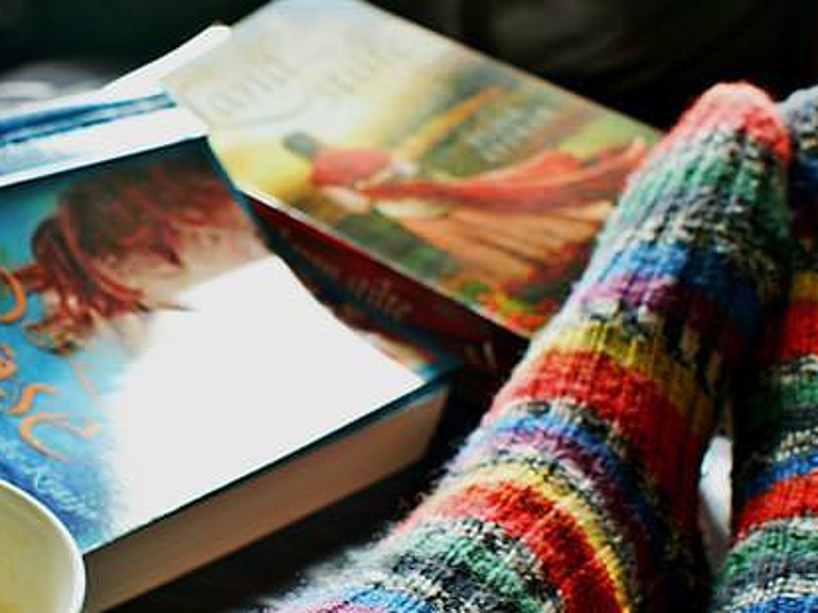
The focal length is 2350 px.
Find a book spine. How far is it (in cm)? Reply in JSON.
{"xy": [394, 297], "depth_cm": 75.3}
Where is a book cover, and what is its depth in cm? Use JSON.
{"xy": [48, 311], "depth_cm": 68.3}
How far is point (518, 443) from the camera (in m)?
0.73
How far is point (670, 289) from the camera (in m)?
0.81
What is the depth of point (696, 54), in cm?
94.0
